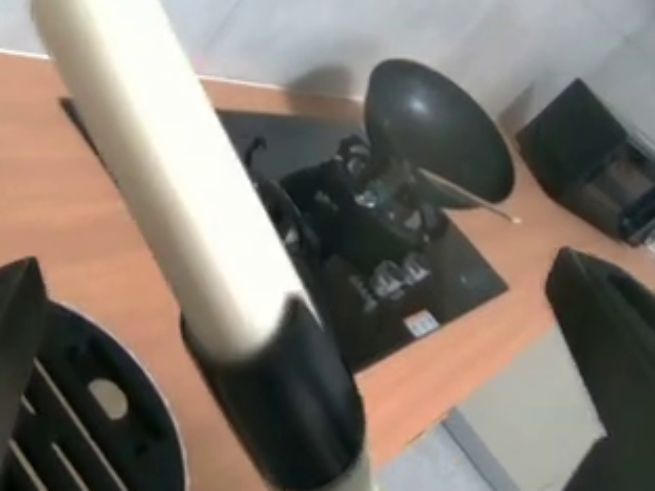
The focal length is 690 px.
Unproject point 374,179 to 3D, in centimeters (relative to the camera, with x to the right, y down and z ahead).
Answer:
(5.6, -8.2, 89.3)

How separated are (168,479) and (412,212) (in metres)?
0.698

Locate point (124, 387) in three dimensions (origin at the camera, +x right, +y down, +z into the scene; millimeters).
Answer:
(-84, 58, 272)

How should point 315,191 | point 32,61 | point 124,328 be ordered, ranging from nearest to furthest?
point 124,328 < point 32,61 < point 315,191

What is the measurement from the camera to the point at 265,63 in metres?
1.050

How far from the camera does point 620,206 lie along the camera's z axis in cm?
173.9

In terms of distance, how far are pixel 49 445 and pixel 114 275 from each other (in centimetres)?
39.8

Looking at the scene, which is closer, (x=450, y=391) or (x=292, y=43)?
(x=450, y=391)

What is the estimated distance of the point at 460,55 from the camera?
1.435 m

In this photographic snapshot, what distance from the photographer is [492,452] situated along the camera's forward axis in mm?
2067

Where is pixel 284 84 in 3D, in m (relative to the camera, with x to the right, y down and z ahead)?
(-0.073, -0.255, 1.118)

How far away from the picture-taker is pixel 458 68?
1.473 meters

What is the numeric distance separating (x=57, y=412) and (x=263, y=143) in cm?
72.1

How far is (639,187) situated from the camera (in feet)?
5.632

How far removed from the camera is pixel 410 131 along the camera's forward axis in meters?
1.133

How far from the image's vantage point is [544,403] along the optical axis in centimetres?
197.9

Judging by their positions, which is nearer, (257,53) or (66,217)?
(66,217)

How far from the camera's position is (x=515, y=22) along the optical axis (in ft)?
4.769

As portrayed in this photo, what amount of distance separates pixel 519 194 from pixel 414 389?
2.865 feet

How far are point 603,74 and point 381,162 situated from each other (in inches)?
48.96

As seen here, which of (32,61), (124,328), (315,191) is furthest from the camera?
(315,191)

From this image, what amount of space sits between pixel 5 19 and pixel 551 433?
5.860 ft
